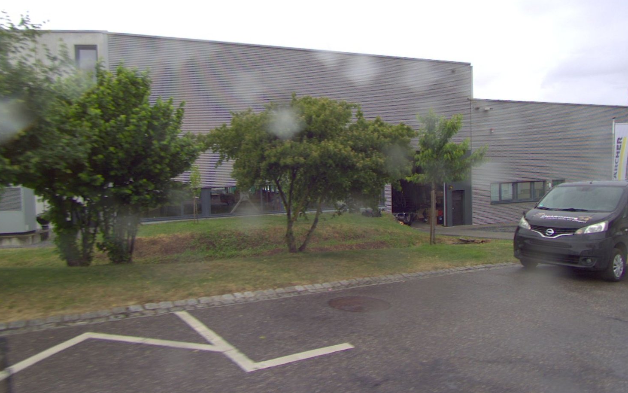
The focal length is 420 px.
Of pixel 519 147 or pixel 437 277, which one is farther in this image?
pixel 519 147

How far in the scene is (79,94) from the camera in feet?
22.6

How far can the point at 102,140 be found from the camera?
735 cm

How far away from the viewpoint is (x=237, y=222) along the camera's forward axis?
15.9 meters

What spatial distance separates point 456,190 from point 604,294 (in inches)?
839

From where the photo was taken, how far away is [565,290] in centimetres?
659

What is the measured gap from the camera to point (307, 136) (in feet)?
27.0

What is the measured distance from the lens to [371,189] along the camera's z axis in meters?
10.1

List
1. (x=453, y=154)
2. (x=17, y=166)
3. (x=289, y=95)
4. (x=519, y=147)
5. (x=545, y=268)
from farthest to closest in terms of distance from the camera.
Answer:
(x=519, y=147) → (x=453, y=154) → (x=289, y=95) → (x=545, y=268) → (x=17, y=166)

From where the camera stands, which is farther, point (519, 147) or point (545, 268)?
point (519, 147)

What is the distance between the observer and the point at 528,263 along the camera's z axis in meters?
8.21

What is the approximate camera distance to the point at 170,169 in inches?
328

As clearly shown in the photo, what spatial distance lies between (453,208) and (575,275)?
1920cm

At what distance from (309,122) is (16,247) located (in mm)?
10839

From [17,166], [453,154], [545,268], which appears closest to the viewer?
[17,166]

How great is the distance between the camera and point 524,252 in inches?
325

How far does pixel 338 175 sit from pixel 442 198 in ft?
65.1

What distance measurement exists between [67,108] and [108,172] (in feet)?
4.89

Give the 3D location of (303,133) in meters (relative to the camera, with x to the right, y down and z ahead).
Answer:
(-0.21, -1.17, 8.20)

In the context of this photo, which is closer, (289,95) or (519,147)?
(289,95)

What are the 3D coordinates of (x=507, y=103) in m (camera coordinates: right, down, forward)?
(12.49, -5.79, 28.03)

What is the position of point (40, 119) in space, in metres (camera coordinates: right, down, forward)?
(-3.79, -1.03, 5.67)

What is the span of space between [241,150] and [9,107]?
4583mm
